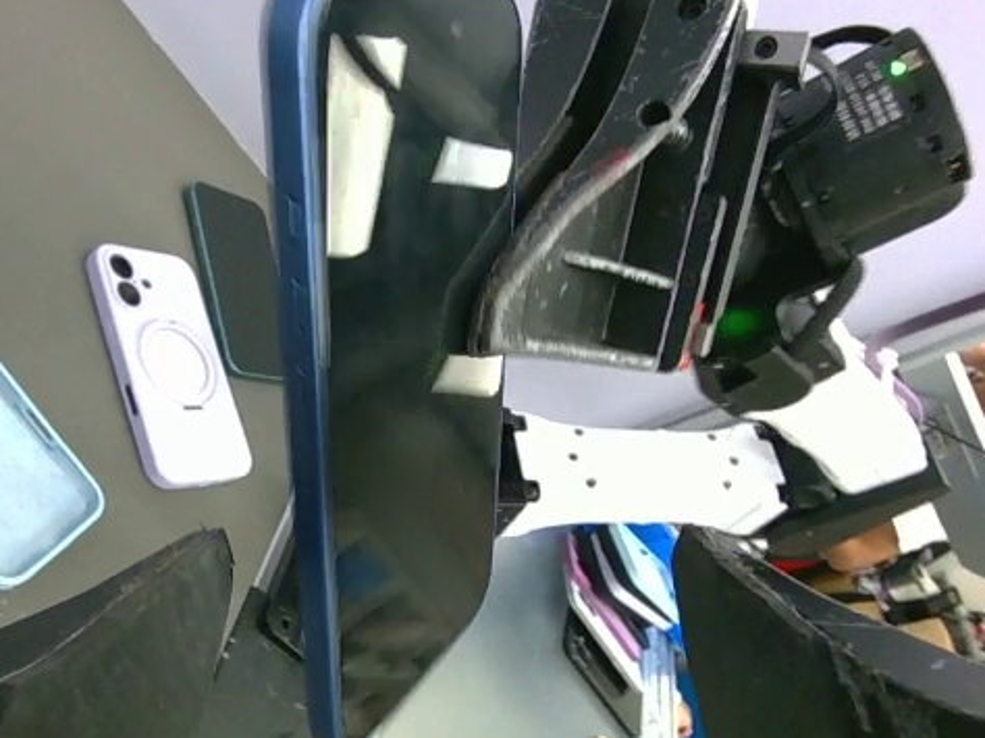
> To switch this shot from landscape to portrait, suppose you rotate it a quarter turn to the right, clockwise. Would the white phone @ (163, 344) then sit above or below the blue phone @ (393, 67)?
above
> Numbering the items starting from the image's right edge, which gets number 1, the blue phone @ (393, 67) or the white phone @ (163, 344)?
the blue phone
